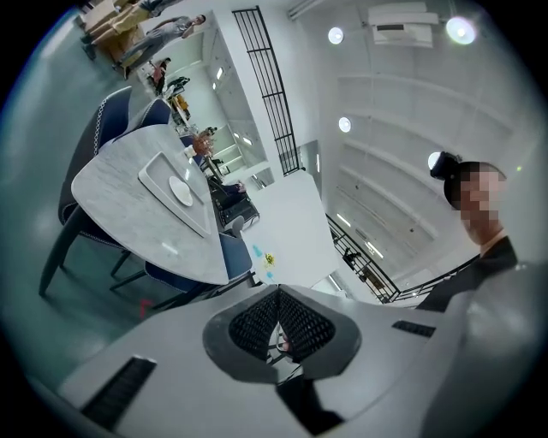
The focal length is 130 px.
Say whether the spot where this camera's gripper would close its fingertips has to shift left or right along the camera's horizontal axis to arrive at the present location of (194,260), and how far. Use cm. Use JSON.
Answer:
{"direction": "left", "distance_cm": 27.7}

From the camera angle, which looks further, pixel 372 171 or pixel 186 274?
pixel 372 171

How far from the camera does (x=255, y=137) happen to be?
384.3 cm

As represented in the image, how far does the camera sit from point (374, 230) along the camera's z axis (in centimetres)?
494.7

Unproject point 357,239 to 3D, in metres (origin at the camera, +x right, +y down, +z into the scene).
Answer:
(3.896, 0.926, 5.665)

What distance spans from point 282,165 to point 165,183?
186.06 inches

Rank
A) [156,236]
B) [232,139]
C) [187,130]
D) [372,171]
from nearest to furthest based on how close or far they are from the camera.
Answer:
[156,236] → [187,130] → [372,171] → [232,139]

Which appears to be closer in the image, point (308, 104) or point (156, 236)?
point (156, 236)

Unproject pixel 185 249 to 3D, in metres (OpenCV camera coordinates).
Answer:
(-0.290, 0.093, 0.357)

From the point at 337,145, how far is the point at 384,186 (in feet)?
7.778

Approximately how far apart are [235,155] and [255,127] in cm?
246.7

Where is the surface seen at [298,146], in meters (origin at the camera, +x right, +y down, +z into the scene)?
(0.786, -2.679, 4.334)

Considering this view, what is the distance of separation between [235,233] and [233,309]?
65.72 inches

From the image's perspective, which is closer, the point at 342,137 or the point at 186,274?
the point at 186,274

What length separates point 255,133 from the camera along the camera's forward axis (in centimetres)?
370.9

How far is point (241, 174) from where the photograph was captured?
4106 millimetres

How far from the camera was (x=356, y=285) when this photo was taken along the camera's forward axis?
379.8cm

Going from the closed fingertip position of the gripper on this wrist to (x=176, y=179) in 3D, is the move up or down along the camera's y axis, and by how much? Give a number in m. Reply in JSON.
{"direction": "up", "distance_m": 0.238}

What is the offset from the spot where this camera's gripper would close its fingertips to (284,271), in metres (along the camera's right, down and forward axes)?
(0.178, 1.165, 2.821)

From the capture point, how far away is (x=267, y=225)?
3.620m

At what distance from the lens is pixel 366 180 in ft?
14.104

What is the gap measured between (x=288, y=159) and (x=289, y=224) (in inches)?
103.13

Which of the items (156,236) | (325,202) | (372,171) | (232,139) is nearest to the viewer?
(156,236)

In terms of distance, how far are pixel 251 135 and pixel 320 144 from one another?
8.392 feet

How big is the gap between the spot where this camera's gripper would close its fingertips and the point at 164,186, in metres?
0.525

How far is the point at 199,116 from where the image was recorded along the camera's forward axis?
13.005 ft

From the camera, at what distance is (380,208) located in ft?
13.957
